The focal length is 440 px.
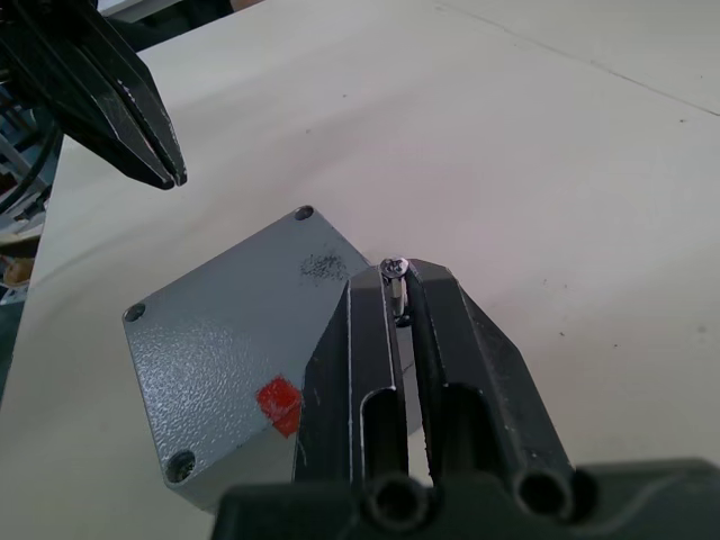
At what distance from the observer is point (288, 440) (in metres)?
0.11

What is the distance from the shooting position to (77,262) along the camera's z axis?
270 mm

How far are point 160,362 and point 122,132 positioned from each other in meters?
0.07

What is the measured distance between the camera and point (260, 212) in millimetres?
254

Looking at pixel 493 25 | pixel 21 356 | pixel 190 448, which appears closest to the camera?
pixel 190 448

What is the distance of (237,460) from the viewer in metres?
0.10

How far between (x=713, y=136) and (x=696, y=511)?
24.3 cm

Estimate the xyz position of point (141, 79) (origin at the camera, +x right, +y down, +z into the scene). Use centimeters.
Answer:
(-6.9, -5.9, 13.7)

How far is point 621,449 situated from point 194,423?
0.12 metres

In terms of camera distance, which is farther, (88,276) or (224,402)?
(88,276)

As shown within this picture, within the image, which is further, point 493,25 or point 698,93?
point 493,25

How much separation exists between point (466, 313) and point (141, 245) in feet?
0.80

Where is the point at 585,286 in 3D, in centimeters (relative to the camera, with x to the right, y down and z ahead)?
(8.8, 0.7, 17.1)

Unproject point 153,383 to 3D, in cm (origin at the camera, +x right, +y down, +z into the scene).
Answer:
(-5.5, 3.1, 11.7)

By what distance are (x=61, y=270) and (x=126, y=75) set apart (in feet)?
0.61

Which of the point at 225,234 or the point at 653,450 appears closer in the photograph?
the point at 653,450

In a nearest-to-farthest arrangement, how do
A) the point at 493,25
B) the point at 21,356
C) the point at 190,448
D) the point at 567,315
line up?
the point at 190,448 < the point at 567,315 < the point at 21,356 < the point at 493,25

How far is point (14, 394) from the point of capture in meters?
0.20

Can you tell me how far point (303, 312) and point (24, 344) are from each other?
197mm

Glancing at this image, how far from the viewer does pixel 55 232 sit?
0.30 m

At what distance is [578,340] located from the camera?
0.15m

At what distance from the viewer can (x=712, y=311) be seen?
15.3cm

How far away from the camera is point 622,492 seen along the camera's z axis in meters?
0.04
